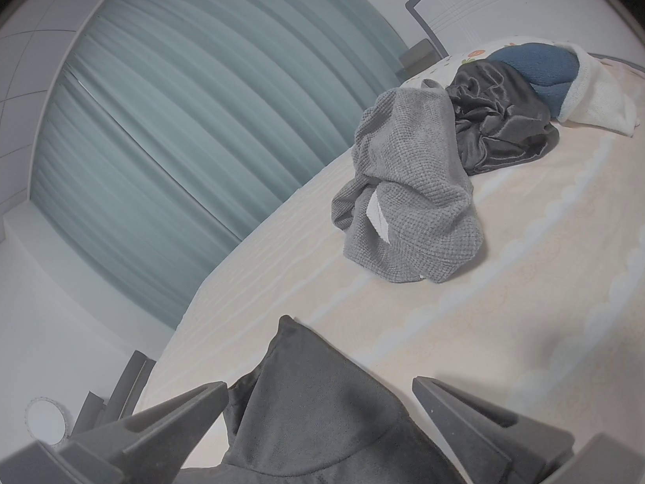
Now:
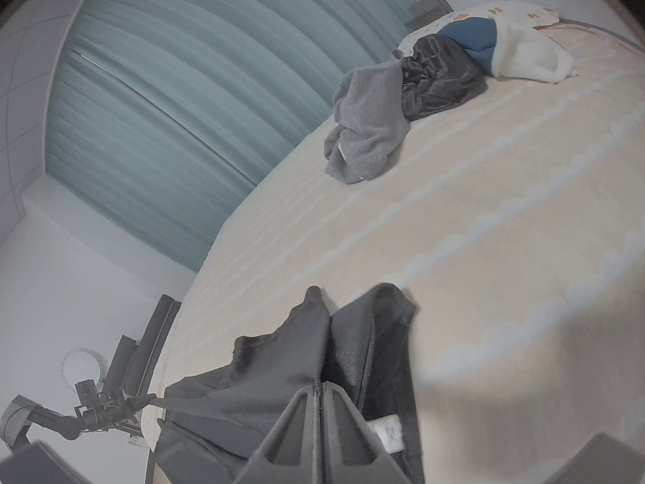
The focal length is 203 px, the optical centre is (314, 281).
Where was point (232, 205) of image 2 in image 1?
[214, 261]
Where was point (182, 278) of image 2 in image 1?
[157, 335]
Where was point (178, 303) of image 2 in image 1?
[152, 361]
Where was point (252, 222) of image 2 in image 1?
[231, 298]
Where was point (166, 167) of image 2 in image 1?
[148, 214]
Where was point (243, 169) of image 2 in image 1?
[228, 224]
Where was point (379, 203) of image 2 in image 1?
[488, 355]
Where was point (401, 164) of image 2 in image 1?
[500, 258]
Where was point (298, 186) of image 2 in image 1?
[292, 260]
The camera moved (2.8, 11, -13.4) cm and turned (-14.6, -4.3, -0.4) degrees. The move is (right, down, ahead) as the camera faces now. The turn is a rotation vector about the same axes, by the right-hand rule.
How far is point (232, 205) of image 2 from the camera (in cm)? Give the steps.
Match in image 1: (214, 261)
Lens distortion: too large to triangulate
Estimated depth ~ 164.7 cm
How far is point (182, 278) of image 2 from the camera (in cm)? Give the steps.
Match in image 1: (157, 335)
Lens distortion: too large to triangulate
Estimated depth ~ 229.4 cm
